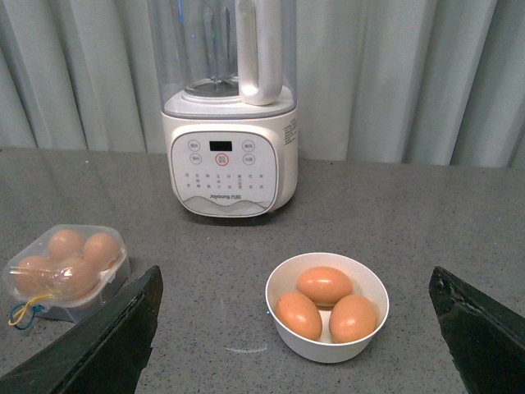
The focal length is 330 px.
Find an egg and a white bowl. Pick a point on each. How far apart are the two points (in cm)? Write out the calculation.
Egg: pixel (296, 311), depth: about 30.9 cm
White bowl: pixel (321, 350), depth: about 28.4 cm
Difference in the image plane: about 3.3 cm
Depth difference = 30.9 - 28.4 = 2.5 cm
Total distance = sqrt(difference in the image plane^2 + depth difference^2) = sqrt(3.3^2 + 2.5^2) = 4.1 cm
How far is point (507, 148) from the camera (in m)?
0.665
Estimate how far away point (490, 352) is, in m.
0.077
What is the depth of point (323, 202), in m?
0.564
